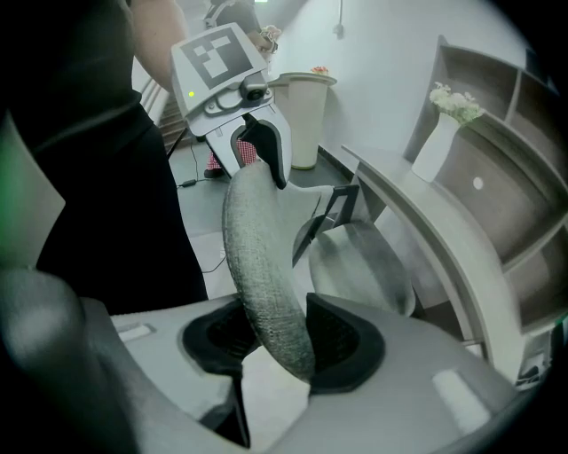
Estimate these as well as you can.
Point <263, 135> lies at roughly 6.7 inches from the camera.
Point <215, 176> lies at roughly 48.2 inches from the camera.
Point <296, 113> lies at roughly 33.4 inches from the camera.
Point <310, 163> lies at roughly 45.6 inches from the camera.
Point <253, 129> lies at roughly 6.2 inches from the camera.
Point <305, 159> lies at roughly 44.0 inches from the camera.
